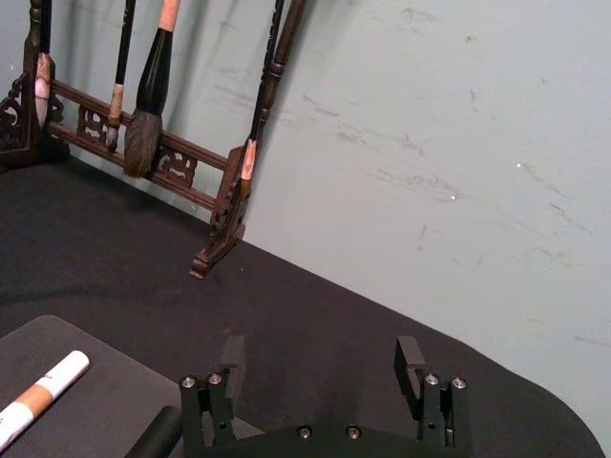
For this image, determine the depth of the surface at x=602, y=254. -> 13.5 in.
For this image, determine the depth of the surface at x=249, y=49. -> 14.7 in.
For this image, determine the depth of the surface at x=334, y=382. -> 12.2 in.
For this image, determine the depth of the surface at x=147, y=414. -> 9.2 in.
For this image, determine the depth of the surface at x=351, y=26. -> 13.4 in.
For this image, determine the depth of the surface at x=555, y=161. -> 13.0 in.
If I'm looking through this camera, how far away is the surface at x=202, y=294? -> 13.6 in.
Estimate the real-world distance between the surface at x=351, y=26 and the surface at x=555, y=161. -> 8.6 in.
